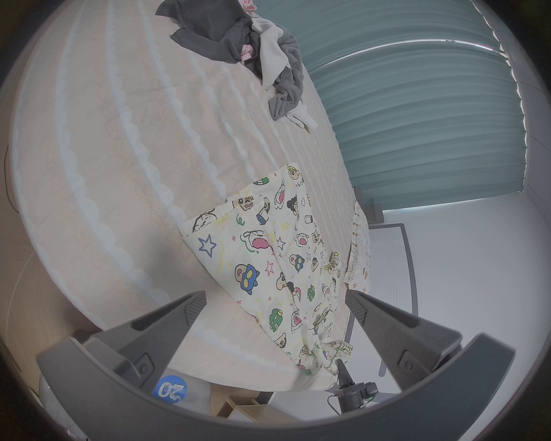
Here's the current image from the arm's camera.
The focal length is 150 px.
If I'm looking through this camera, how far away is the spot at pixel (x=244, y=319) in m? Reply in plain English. It's about 0.209 m away.
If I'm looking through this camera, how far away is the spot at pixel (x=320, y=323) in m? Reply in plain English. It's about 0.413 m away.
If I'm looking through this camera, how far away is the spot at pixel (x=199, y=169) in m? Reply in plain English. It's about 0.185 m away.
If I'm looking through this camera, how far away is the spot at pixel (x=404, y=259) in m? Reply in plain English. It's about 0.966 m away.
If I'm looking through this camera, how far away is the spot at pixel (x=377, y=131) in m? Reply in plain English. It's about 1.085 m away.
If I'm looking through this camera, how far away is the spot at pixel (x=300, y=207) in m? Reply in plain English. It's about 0.379 m away.
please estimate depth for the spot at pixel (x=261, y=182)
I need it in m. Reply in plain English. About 0.280 m from the camera.
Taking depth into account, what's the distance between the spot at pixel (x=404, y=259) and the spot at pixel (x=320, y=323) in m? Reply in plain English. They're about 1.079 m apart.
